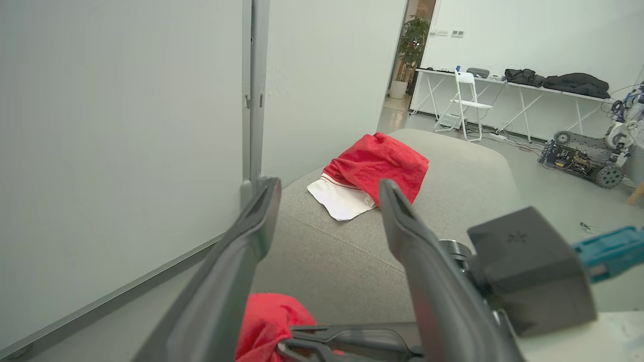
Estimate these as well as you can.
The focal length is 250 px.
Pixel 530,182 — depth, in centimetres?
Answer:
~195.0cm
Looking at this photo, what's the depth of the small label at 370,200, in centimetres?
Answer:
~49.9cm
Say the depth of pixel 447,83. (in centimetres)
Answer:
~374.3cm
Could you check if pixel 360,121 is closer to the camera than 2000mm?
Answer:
yes
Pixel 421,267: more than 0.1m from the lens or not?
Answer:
no
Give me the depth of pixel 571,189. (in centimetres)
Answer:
~191.5cm
